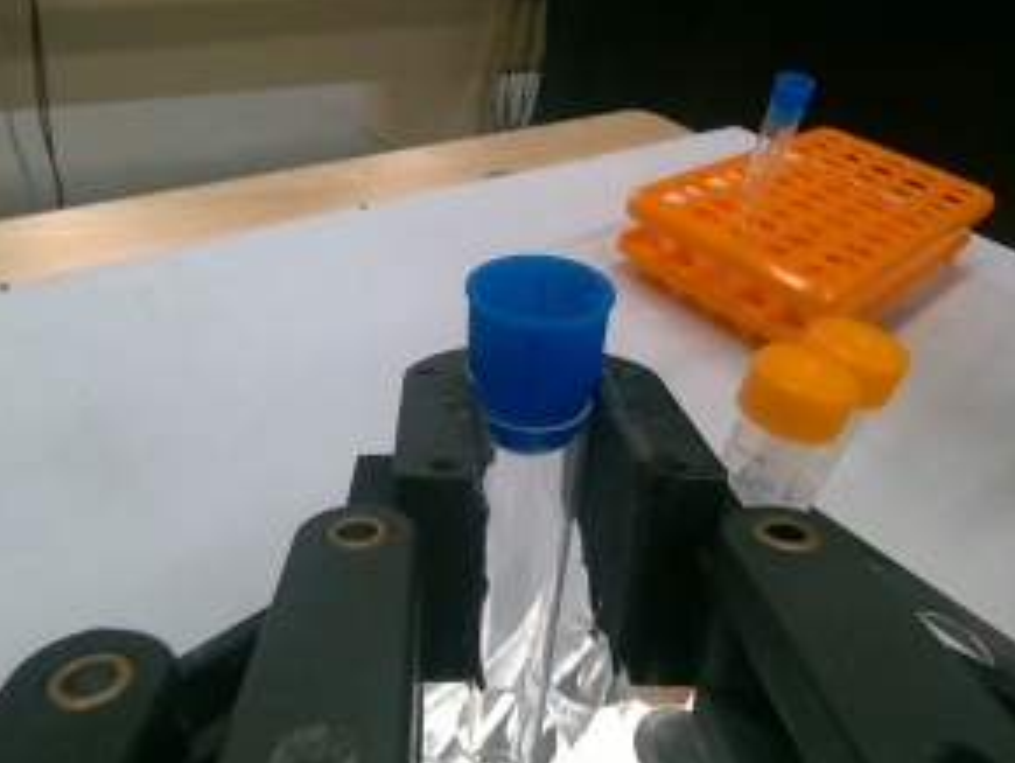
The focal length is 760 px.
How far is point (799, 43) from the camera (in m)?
1.204
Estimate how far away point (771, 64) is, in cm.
125.3
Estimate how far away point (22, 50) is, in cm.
128.4
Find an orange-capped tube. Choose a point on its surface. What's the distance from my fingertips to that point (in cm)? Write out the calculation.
Where the fingertips would meet: at (516, 448), depth: about 11.2 cm
Orange-capped tube: at (799, 390), depth: about 14.3 cm
Ahead = object depth - fingertip depth = 14.3 - 11.2 = 3.1 cm
Right of the fingertips: about 5.6 cm
Down from the fingertips: about -0.9 cm
Straight-line distance = sqrt(ahead^2 + right^2 + down^2) = sqrt(3.1^2 + 5.6^2 + (-0.9)^2) = 6.5 cm
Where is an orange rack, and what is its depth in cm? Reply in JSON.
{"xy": [866, 218], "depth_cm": 42.2}
